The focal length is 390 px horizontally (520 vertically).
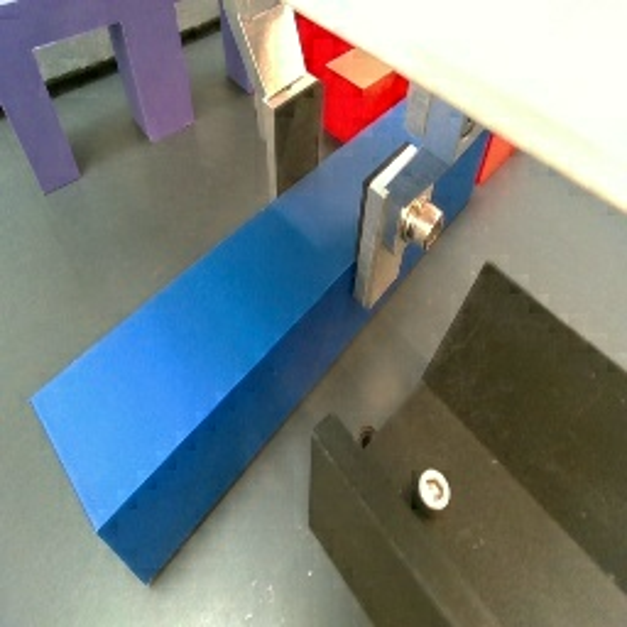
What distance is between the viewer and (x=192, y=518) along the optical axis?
118mm

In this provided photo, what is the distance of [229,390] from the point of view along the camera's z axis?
0.382 feet

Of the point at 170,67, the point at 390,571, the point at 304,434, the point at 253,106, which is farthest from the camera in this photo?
the point at 253,106

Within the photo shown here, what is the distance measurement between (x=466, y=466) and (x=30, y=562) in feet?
0.459

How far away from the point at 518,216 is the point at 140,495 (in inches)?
7.93

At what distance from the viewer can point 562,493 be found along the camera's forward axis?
11.7 centimetres

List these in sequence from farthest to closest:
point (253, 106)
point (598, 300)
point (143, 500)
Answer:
point (253, 106), point (598, 300), point (143, 500)

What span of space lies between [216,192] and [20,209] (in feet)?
0.338

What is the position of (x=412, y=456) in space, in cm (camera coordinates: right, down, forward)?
(3.6, 3.6, 12.9)

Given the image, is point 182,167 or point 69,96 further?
point 69,96

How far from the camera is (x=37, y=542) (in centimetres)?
12.0

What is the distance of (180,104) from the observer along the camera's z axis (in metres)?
0.233

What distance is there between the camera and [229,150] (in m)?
0.230

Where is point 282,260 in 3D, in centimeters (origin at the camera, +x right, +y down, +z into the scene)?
(-0.9, -1.6, 14.6)

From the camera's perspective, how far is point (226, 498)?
5.02 inches

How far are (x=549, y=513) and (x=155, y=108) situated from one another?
0.789 feet

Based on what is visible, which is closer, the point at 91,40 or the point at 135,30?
the point at 135,30

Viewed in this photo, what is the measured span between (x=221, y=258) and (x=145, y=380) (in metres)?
0.045

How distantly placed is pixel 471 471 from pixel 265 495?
6.9cm

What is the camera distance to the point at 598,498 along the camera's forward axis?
0.112 meters

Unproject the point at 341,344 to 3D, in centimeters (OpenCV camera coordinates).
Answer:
(1.4, 0.8, 15.1)

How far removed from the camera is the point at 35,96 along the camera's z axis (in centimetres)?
18.5

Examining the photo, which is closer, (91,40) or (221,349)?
(221,349)
